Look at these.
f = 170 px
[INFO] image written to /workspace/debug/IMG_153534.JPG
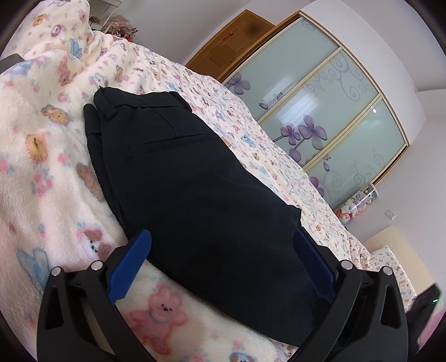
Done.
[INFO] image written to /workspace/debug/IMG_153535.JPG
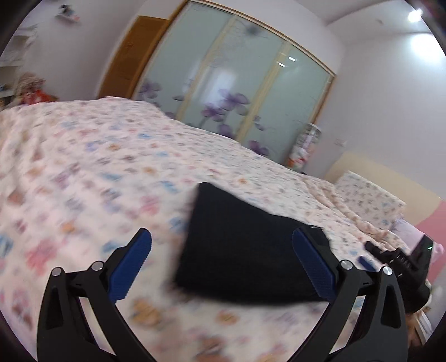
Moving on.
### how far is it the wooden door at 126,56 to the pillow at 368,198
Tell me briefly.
Looks like 12.3 ft.

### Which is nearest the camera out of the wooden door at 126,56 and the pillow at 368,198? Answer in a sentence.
That's the pillow.

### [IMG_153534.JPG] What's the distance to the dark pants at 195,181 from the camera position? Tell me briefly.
Roughly 0.5 ft from the viewpoint.

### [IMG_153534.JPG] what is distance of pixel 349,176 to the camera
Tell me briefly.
Looks like 6.2 ft.

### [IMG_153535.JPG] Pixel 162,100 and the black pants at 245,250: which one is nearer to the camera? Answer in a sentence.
I'd say the black pants at 245,250.

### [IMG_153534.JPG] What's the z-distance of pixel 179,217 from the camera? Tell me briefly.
Looks like 0.4 ft.

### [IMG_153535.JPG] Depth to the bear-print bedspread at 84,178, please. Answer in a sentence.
It's roughly 0.8 ft from the lens.

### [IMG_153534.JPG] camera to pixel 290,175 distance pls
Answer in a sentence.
Pixel 290,175 sits about 3.1 ft away.

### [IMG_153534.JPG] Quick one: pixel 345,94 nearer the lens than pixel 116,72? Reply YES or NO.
NO

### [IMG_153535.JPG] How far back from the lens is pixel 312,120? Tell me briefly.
Estimated at 7.3 ft.

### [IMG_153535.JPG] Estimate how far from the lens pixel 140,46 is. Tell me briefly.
Around 6.5 ft.

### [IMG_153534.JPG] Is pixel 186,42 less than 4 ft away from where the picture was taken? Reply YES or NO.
NO

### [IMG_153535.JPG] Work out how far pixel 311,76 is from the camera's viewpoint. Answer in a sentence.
I'd estimate 6.4 ft.

